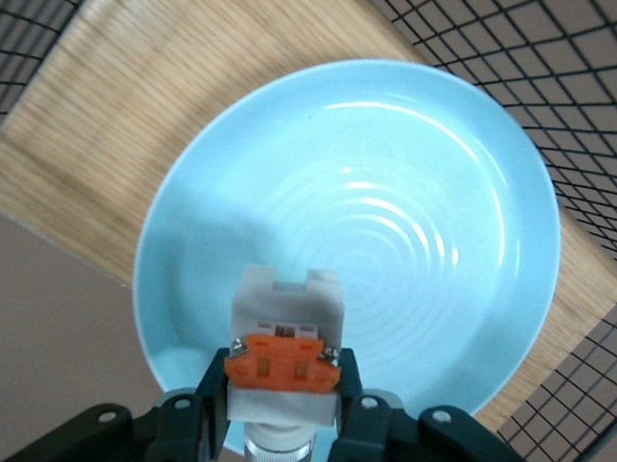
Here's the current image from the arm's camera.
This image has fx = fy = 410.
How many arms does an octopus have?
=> Eight arms
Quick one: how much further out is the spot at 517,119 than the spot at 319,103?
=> ~5.5 centimetres.
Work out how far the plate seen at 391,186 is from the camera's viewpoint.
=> ~17.5 centimetres.
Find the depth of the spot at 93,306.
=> ~33.1 centimetres.
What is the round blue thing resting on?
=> It is resting on a light wooden surface.
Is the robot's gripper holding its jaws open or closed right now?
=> I can't tell for sure, because the fingertips aren't clearly visible in this photo.
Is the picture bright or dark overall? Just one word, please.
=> Bright
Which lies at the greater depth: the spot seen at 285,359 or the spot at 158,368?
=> The spot at 158,368.
